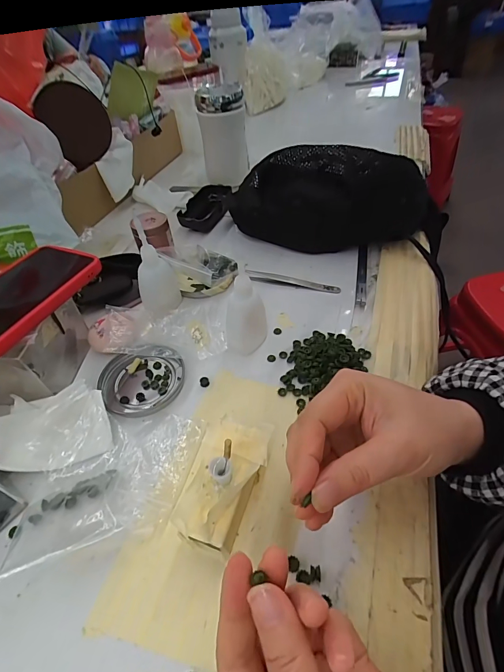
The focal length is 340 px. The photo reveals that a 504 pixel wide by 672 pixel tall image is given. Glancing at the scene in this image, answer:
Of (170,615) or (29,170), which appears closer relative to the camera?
(170,615)

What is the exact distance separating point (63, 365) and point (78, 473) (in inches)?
4.18

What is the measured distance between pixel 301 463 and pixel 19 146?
18.74 inches

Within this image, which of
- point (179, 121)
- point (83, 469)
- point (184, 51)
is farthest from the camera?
point (184, 51)

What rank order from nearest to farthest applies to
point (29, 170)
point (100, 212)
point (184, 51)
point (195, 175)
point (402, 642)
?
point (402, 642) < point (29, 170) < point (100, 212) < point (195, 175) < point (184, 51)

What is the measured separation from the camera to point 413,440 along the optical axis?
7.39 inches

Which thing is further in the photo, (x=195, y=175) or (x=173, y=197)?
(x=195, y=175)

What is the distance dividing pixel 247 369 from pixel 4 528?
22.1cm

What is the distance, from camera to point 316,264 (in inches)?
17.26

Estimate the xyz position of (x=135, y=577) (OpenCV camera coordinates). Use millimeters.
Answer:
(-76, 157, 222)

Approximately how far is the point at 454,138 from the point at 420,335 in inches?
78.58

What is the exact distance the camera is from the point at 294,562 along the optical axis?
22.1 centimetres

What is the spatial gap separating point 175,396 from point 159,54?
957mm

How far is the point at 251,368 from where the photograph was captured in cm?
33.1

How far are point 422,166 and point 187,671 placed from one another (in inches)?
29.03

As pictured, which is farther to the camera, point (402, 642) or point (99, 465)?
point (99, 465)

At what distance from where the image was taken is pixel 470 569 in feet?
0.98

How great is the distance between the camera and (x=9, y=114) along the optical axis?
1.278 ft

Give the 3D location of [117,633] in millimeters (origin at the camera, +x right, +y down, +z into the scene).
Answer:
(-80, 177, 204)

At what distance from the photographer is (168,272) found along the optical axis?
1.226ft

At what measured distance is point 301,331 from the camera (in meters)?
0.36

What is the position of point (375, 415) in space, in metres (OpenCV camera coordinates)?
(0.072, 0.046, 0.200)

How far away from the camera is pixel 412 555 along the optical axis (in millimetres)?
220
